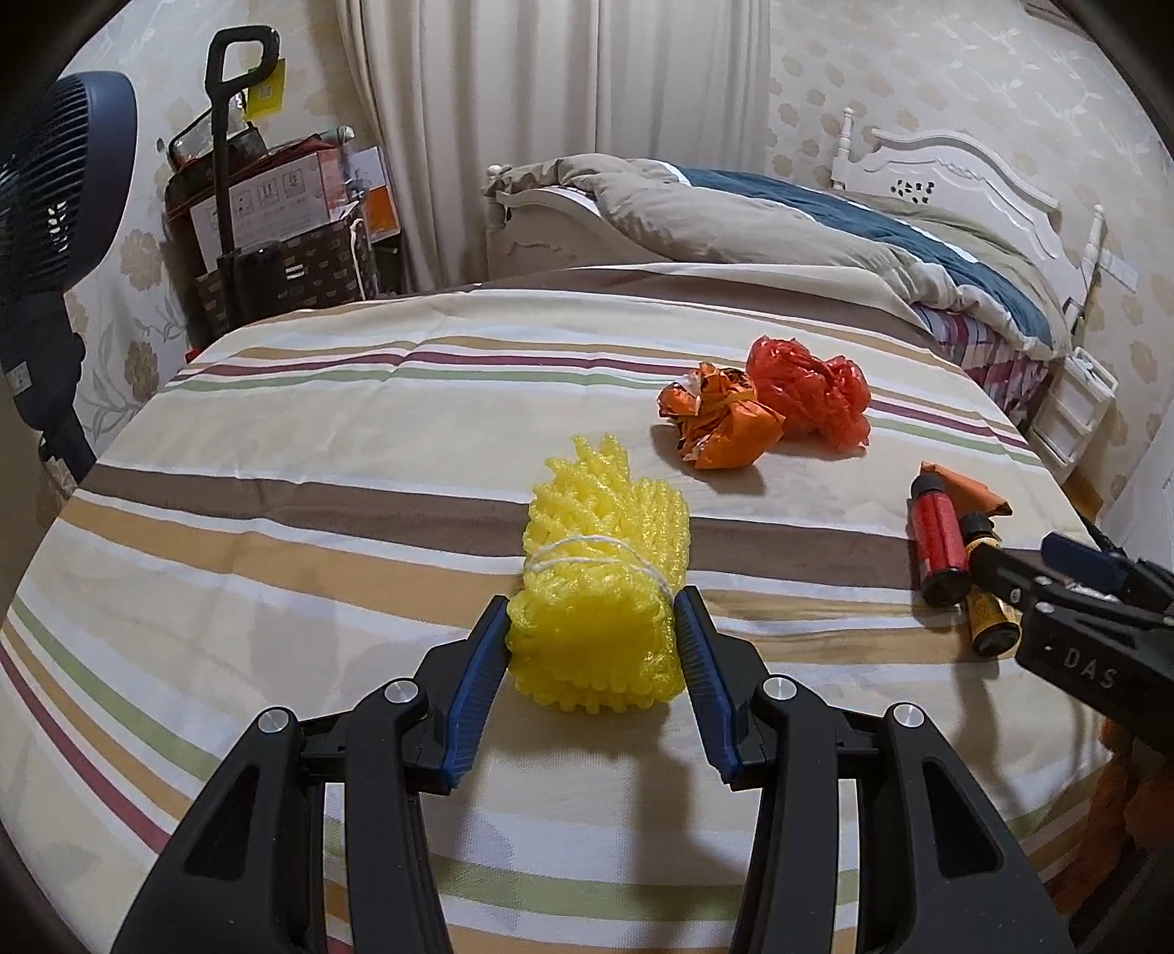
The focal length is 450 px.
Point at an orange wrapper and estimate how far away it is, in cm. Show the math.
Location: (723, 425)
Edge pixels: (686, 383), (753, 461)
Apparent size = sqrt((753 - 686)**2 + (461 - 383)**2) = 103 px
Real size ~ 4.7 cm
Depth = focal length * real size / apparent size = 450 * 4.7 / 103 = 20.5 cm
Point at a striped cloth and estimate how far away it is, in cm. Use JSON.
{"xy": [312, 511], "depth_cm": 17.9}
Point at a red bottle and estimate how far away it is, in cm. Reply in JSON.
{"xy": [943, 571], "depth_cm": 13.8}
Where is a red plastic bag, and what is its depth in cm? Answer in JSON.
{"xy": [821, 398], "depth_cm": 20.3}
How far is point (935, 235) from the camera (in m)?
1.21
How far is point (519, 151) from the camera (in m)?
1.46
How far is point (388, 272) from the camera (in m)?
1.50
